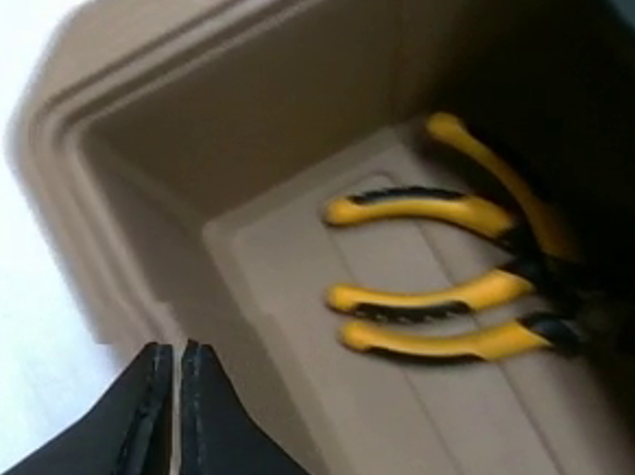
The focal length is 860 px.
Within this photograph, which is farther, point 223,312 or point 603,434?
point 603,434

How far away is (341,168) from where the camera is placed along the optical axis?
0.389 m

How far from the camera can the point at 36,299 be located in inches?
15.55

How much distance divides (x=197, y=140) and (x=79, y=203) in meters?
0.070

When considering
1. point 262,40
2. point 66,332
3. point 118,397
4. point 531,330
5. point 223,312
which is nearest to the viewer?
point 118,397

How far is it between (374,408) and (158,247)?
15.0cm

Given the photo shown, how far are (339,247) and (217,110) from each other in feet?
0.425

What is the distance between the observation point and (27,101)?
228 mm

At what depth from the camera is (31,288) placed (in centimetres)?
39.6

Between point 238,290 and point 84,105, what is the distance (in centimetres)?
16.5

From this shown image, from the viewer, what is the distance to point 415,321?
372mm

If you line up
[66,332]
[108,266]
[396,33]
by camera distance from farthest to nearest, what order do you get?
[66,332] → [396,33] → [108,266]

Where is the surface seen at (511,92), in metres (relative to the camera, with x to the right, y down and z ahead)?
(0.081, -0.061, 0.376)

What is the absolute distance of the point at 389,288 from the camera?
1.252 ft

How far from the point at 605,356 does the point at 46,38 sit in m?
0.299

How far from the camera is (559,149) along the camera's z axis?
0.375 metres

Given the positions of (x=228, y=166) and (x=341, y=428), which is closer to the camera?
(x=228, y=166)

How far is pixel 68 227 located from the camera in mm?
224

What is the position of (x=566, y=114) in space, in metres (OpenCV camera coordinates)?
(0.104, -0.052, 0.377)

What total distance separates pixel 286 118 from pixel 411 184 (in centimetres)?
9.3

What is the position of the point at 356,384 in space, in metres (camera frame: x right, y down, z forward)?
(0.016, 0.064, 0.376)

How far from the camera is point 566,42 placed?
36.1cm

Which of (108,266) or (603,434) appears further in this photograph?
(603,434)
